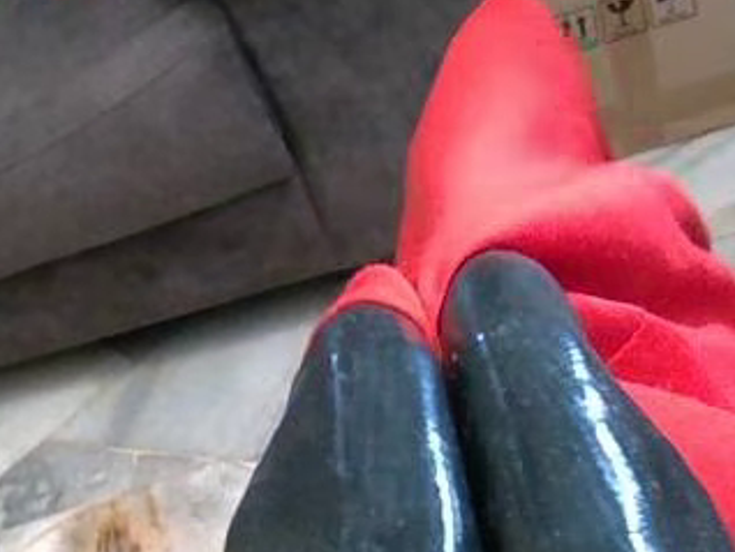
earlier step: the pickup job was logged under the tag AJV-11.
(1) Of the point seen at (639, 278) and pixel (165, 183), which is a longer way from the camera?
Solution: pixel (165, 183)
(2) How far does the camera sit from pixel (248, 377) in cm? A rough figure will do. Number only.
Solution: 104
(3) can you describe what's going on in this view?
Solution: two shiny black gripper fingers are reaching up from the bottom and touching or holding some bright red fabric. a dark grey piece of upholstered furniture is on the left, and part of a brown box shows in the top right. the floor looks like pale, marbled tile.
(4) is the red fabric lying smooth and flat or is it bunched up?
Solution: it's bunched up, with loose folds on the right side.
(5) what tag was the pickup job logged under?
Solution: it was logged under AJV-11.
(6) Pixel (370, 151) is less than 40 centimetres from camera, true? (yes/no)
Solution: no
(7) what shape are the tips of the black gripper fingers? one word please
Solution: rounded
